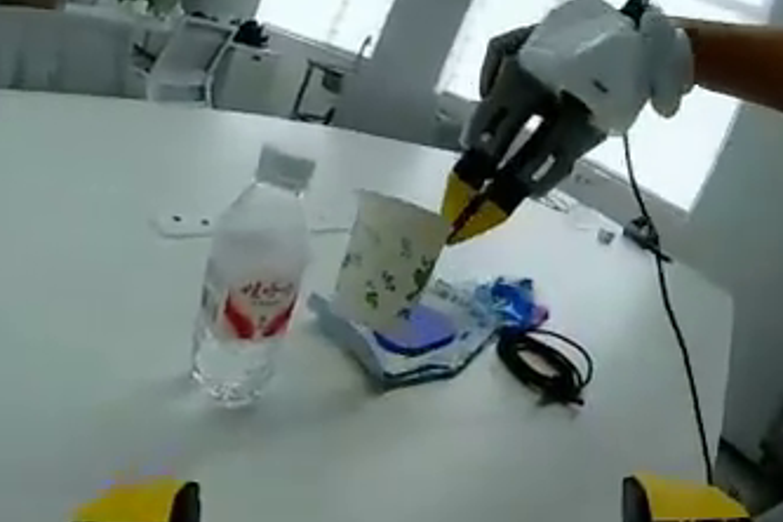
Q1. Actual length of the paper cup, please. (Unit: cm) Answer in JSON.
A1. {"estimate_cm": 8.1}

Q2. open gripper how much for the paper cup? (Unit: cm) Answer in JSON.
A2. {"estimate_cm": 5.5}

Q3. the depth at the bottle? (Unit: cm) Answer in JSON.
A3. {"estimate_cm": 26.8}

